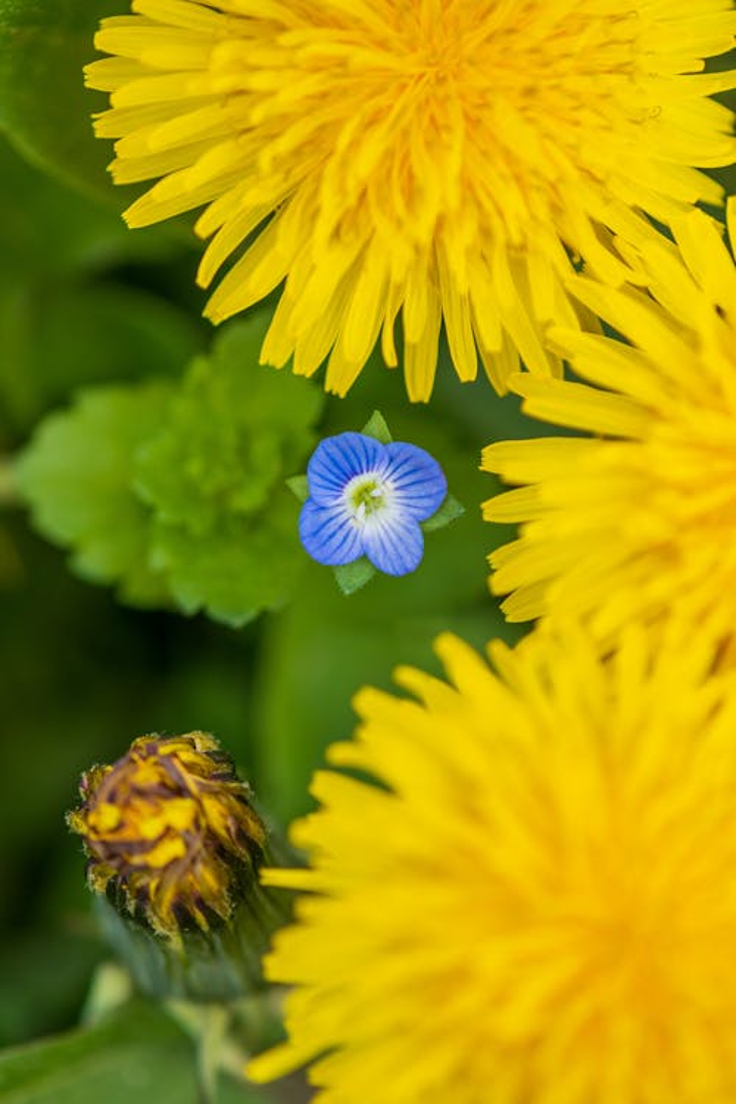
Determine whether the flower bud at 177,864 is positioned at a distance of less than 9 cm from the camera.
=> No
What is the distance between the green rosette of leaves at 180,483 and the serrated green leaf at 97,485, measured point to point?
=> ~0.9 cm
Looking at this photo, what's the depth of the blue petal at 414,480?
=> ~14.9 cm
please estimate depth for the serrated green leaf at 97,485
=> ~17.0 cm
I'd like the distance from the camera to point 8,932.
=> ~18.7 cm
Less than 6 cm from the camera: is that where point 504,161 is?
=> No
